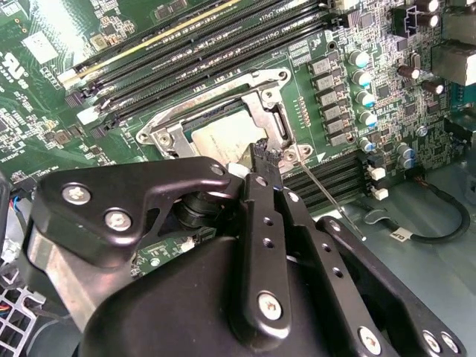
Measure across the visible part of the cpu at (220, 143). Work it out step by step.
Physical size ≈ 4.0 cm
Edge pixels: (200, 153), (257, 126)
Size in pixels = √((257 - 200)² + (153 - 126)²) = 63 px
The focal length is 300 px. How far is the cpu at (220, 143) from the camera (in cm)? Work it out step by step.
Depth = focal length · physical size / size in pixels = 300 · 4.0 / 63 = 19.0 cm
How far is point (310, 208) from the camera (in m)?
0.234
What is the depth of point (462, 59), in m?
0.157
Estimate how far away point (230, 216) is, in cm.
11.6
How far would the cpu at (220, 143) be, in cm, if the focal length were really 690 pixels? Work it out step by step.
Depth = focal length · physical size / size in pixels = 690 · 4.0 / 63 = 43.8 cm
